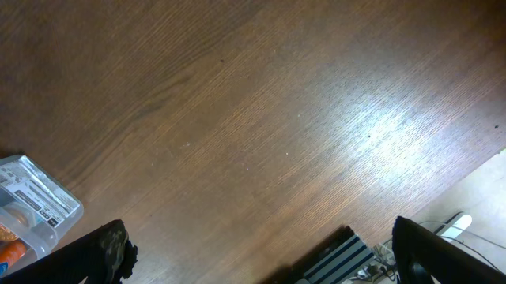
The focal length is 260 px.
Q: Give the sideways, vertical and forward/back distances from the fingertips to the orange bottle. I need it in m.
A: 0.333 meters left, 0.218 meters down, 0.185 meters forward
Q: How far the fingers are from the container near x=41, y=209, in m?
A: approx. 0.311 meters
Q: In your own frame, how far and which ways do you need to move to touch the ribbed black strip near x=356, y=240, in m?
A: 0.160 meters right, 0.230 meters down, 0.222 meters forward
